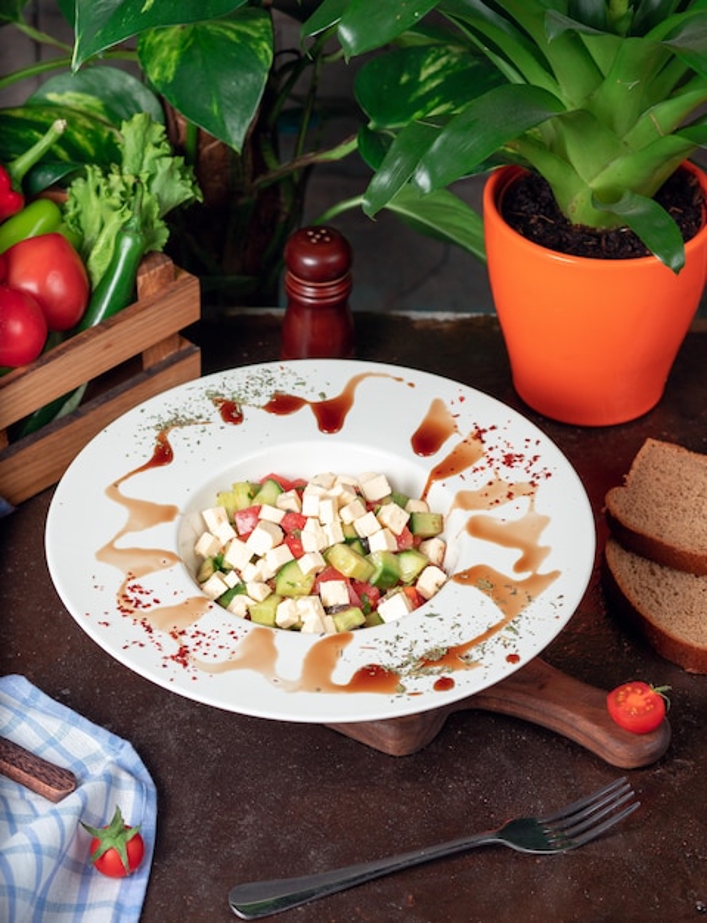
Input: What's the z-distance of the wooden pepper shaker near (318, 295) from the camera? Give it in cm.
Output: 114.6 centimeters
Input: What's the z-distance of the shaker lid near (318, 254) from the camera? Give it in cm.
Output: 113.0 centimeters
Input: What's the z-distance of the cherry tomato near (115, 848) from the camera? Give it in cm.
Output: 92.3 centimeters
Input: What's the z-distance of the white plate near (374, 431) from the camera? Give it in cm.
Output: 106.4 centimeters
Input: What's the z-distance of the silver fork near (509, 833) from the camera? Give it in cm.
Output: 94.9 centimeters
